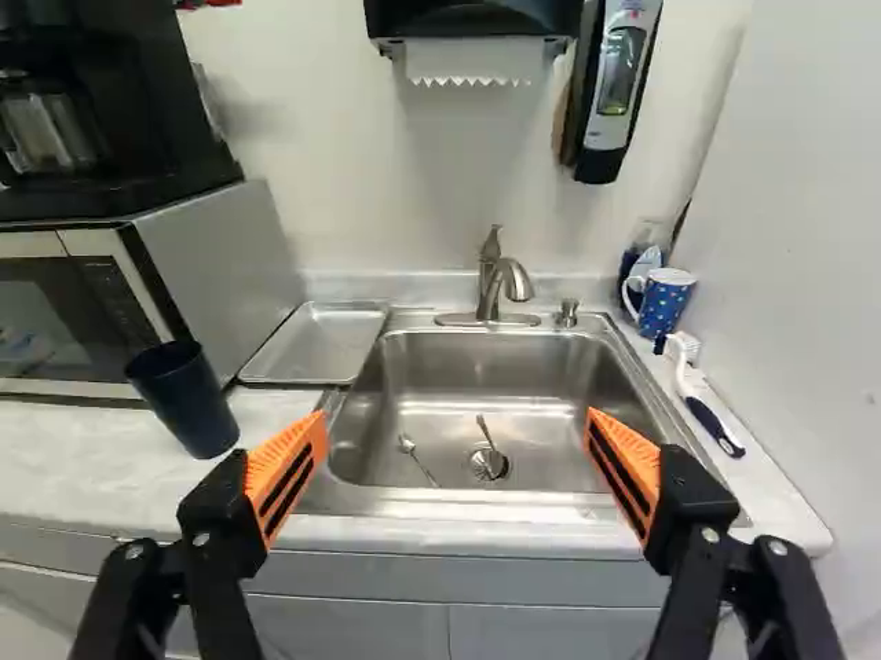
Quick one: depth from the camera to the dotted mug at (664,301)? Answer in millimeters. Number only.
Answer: 640
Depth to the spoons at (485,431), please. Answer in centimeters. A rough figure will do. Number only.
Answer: 75
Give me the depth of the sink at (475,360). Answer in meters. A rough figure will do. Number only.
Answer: 0.76
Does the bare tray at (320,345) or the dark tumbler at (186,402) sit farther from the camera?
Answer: bare tray
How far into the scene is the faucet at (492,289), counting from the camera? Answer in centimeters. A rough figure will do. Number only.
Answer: 69
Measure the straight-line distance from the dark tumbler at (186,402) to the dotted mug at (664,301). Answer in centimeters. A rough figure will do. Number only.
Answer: 80
